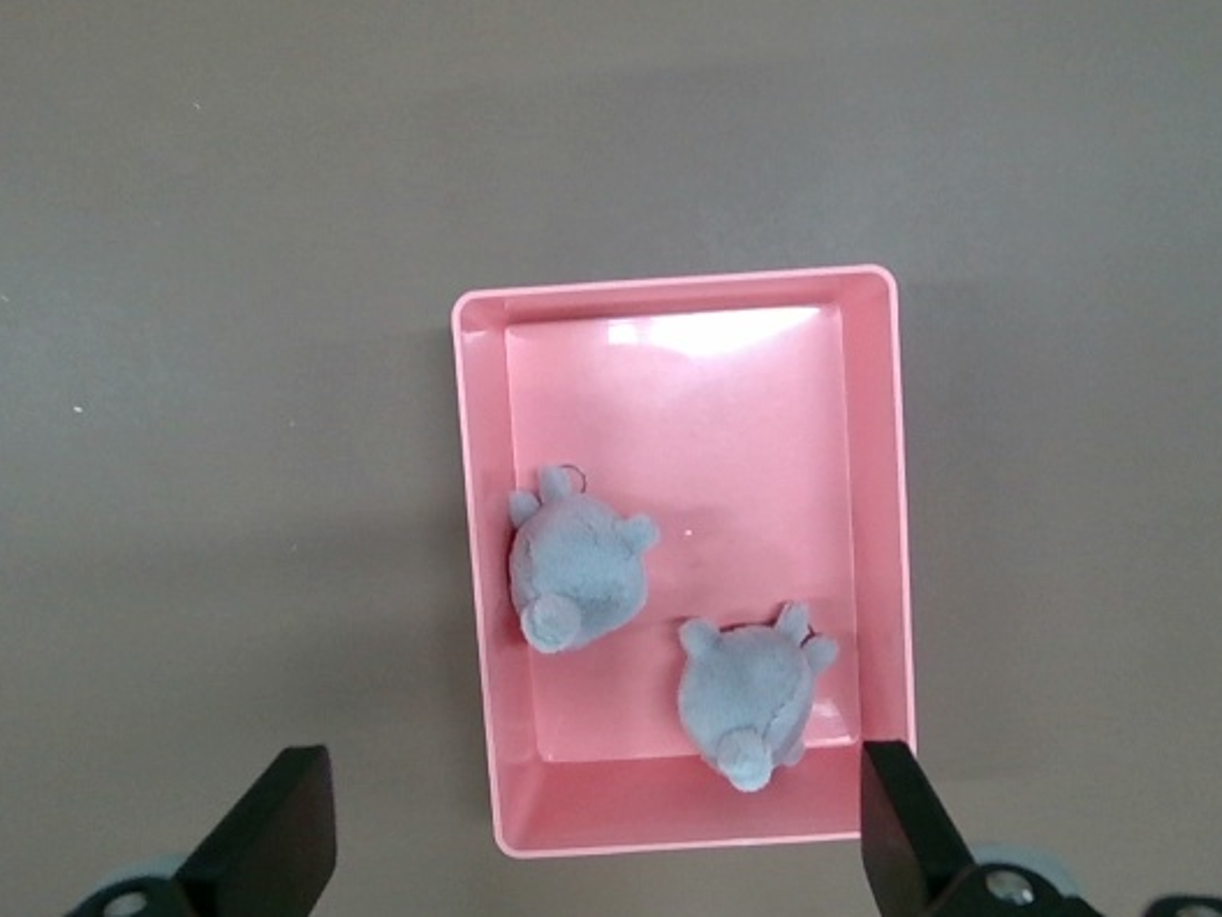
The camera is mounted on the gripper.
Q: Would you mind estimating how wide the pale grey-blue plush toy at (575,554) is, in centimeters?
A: 7.8 cm
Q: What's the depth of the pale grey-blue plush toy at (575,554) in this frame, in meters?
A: 0.523 m
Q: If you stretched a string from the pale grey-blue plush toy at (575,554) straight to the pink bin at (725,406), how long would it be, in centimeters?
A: 14.2 cm
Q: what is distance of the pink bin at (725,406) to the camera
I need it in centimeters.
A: 58.6 cm
